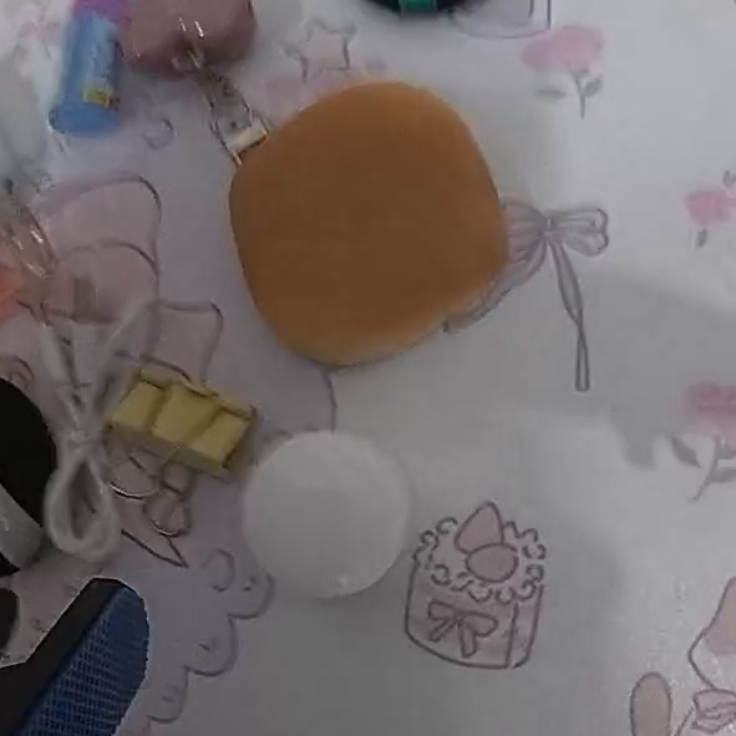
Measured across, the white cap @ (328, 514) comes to 4 centimetres.
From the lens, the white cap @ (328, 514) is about 16 centimetres away.
